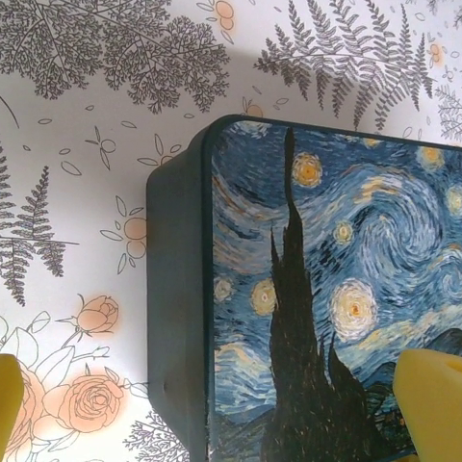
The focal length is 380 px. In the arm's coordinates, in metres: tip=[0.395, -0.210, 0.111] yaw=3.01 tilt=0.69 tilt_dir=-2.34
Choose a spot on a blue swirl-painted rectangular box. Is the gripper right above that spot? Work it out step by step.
Blue swirl-painted rectangular box: pixel (316, 252)
Where the gripper would land: (120, 319)
Offset right in the picture ≈ 0.052 m
Offset up in the picture ≈ 0.030 m
Picture right, in the arm's axes = (cos(yaw), sin(yaw)) = (cos(3.01), sin(3.01)) = (-0.991, 0.131)
Picture up, in the arm's axes = (-sin(yaw), cos(yaw)) = (-0.131, -0.991)
Move = offset right * picture right + offset up * picture up = 0.052 * (-0.991, 0.131) + 0.030 * (-0.131, -0.991) = (-0.055, -0.023) m
Goal = tip + move = (0.395, -0.210) + (-0.055, -0.023) = (0.340, -0.233) m
Distance to move = sqrt((-0.055)^2 + (-0.023)^2) = 0.060 m
Lined up (within 0.02 m)? 0.060 >= 0.02, so no
